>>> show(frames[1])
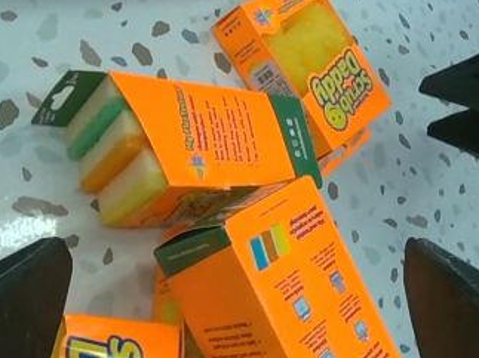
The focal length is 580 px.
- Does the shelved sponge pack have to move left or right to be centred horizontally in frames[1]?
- Right
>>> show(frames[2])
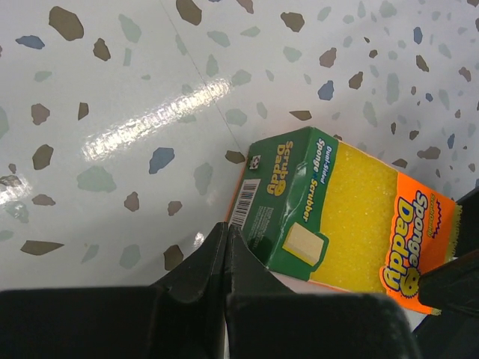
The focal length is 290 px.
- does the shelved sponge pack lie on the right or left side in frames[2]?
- Right
